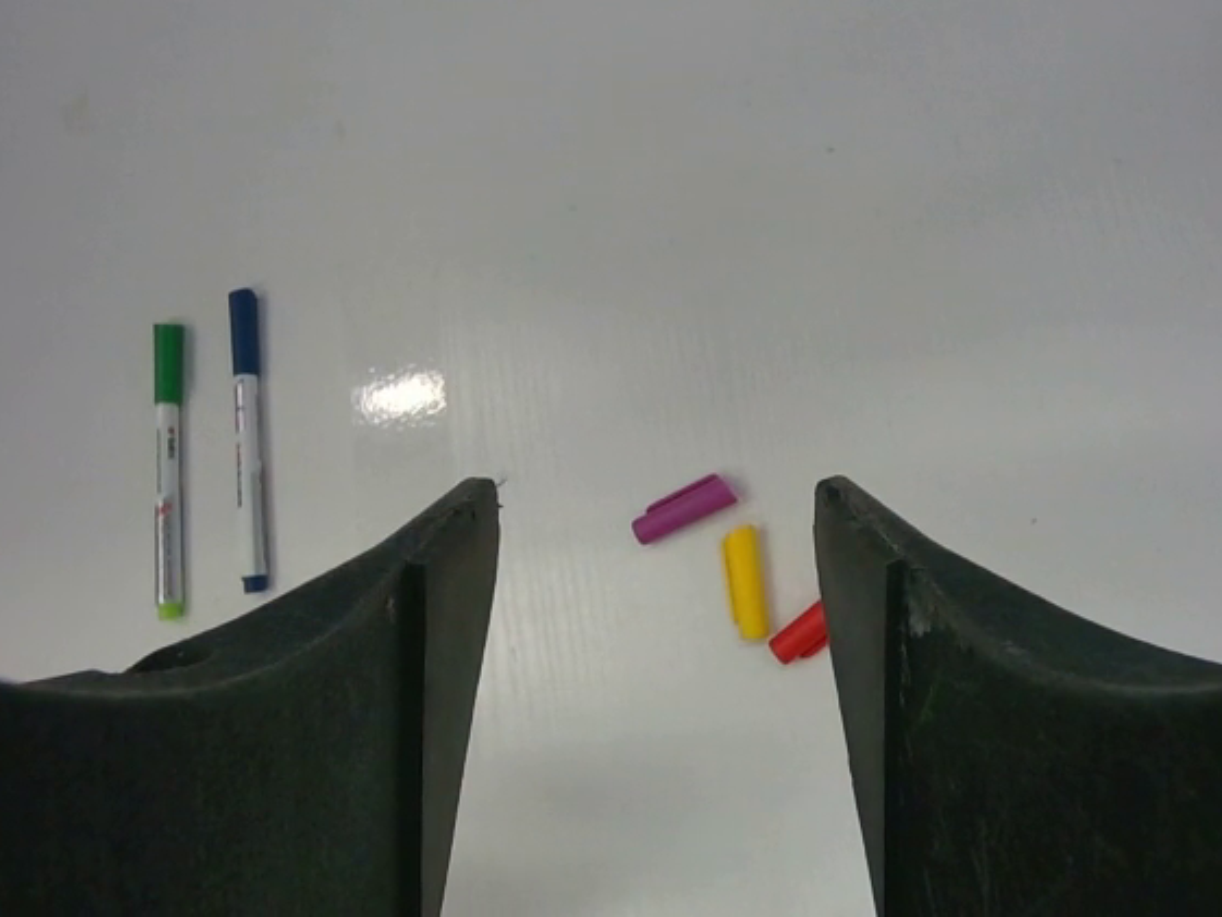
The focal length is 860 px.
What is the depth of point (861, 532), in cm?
11.5
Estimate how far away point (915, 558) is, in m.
0.103
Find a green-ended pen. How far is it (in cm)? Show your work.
Location: (170, 338)
Edges: (168, 325), (168, 619)
Apparent size = 619 − 325 = 294 px
Actual size ≈ 13.9 cm
Depth = focal length × actual size ÷ apparent size = 860 × 13.9 ÷ 294 = 40.7 cm
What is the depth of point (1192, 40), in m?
0.315
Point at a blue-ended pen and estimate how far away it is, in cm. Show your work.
Location: (242, 301)
Edges: (242, 288), (255, 591)
Apparent size = √((255 − 242)² + (591 − 288)²) = 303 px
Actual size ≈ 14.1 cm
Depth = focal length × actual size ÷ apparent size = 860 × 14.1 ÷ 303 = 40.0 cm
